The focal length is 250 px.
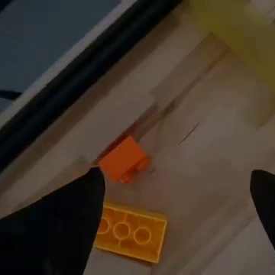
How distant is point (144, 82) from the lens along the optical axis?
22.2 cm

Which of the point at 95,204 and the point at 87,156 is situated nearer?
the point at 95,204

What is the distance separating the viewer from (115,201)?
0.211 metres

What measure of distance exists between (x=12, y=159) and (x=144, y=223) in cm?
13.1

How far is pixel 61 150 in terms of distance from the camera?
225mm

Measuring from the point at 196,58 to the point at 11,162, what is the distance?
19.0 cm

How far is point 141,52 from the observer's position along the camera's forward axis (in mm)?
227

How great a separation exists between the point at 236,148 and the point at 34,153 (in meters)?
0.177

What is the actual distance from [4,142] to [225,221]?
195 millimetres

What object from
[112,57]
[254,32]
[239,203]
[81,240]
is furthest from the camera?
[112,57]

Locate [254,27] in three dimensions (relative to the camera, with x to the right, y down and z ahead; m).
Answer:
(0.080, -0.075, 0.162)

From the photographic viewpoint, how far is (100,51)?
217mm

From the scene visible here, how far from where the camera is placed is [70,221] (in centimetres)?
7.3

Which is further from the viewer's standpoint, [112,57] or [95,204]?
[112,57]

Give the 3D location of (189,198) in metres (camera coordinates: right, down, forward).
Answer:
(0.044, 0.051, 0.202)

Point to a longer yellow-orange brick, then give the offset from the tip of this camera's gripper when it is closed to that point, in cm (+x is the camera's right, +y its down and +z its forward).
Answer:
(131, 231), offset (-2.4, 5.0, 7.8)

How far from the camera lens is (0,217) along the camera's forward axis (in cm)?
22.5

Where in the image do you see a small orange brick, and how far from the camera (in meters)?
(124, 160), 0.184 meters

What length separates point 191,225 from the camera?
19.9 cm
